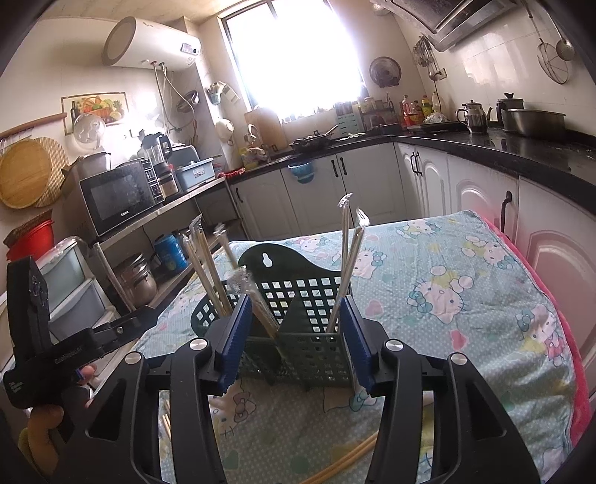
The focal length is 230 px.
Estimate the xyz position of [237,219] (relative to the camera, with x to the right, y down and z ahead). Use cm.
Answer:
(-46.4, -20.0, 175.0)

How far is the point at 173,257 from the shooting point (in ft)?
3.547

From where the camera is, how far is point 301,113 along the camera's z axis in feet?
6.326

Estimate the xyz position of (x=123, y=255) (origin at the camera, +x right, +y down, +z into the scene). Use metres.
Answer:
(-1.048, 0.064, 1.099)

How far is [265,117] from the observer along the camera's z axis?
1.897 metres

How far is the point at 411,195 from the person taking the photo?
1299 mm

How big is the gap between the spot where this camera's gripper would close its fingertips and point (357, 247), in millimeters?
56

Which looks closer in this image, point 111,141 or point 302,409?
point 302,409

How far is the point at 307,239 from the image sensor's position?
0.623m

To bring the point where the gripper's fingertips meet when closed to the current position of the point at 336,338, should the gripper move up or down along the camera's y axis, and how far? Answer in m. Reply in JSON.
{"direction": "down", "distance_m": 0.041}

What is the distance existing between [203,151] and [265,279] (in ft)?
6.487

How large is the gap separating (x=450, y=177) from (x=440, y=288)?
0.557 m

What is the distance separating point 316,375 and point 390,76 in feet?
7.287

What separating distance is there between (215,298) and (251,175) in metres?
1.514

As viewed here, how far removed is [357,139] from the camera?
1477mm

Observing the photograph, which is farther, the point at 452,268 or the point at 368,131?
the point at 368,131

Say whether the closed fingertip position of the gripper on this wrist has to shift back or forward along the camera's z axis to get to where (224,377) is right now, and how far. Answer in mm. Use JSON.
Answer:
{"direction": "back", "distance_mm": 60}

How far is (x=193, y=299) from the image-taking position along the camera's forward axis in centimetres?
51.5

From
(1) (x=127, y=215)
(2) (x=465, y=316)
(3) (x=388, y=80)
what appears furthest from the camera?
(3) (x=388, y=80)

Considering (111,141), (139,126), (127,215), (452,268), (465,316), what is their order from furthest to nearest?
(139,126)
(111,141)
(127,215)
(452,268)
(465,316)

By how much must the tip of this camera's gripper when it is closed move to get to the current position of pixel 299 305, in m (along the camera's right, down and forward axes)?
(0.002, 0.030, 0.120)

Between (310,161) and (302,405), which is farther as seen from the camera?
(310,161)

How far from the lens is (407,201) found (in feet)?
4.727

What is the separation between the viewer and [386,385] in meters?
0.062

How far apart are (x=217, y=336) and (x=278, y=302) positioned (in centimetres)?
18.7

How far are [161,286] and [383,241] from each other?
1.045 metres

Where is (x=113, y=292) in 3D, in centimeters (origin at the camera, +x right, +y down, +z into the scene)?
(-79.9, 20.6, 75.1)
